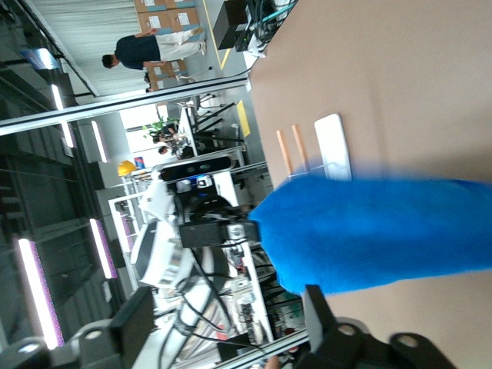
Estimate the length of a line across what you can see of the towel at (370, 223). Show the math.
True size ≈ 10.9 cm
Edge pixels: (370, 179), (370, 287)
Size in pixels = 287 - 179 = 108 px
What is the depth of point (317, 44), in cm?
74.9
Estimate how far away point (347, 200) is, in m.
0.297
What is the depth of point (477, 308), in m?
0.494
